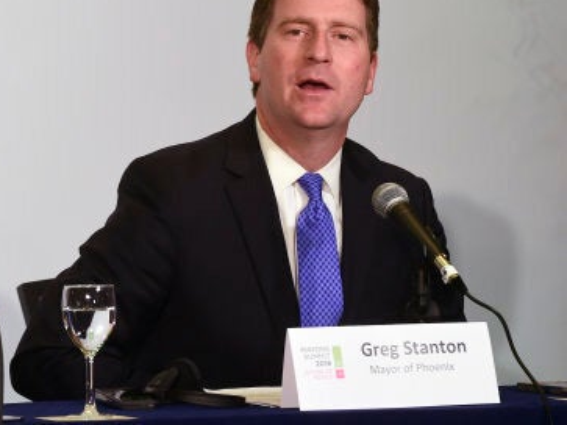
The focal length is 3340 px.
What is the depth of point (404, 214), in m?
6.02
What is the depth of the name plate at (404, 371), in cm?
558.2
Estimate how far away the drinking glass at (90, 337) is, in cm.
563.3
